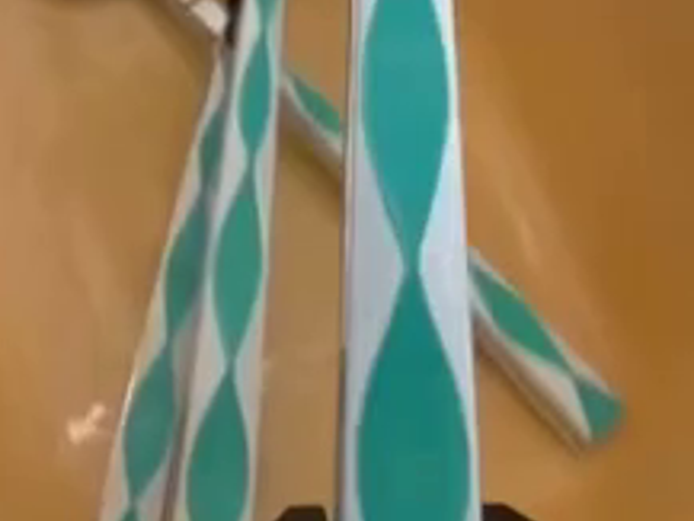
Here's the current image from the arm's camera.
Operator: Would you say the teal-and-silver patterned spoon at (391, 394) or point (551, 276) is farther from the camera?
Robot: point (551, 276)
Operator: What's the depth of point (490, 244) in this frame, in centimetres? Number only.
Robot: 20.7
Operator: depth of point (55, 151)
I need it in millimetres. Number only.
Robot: 193
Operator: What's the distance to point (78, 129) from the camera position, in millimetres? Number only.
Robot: 196
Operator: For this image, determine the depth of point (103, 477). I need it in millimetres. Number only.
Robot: 175
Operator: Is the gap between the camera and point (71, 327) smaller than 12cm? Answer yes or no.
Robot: No.
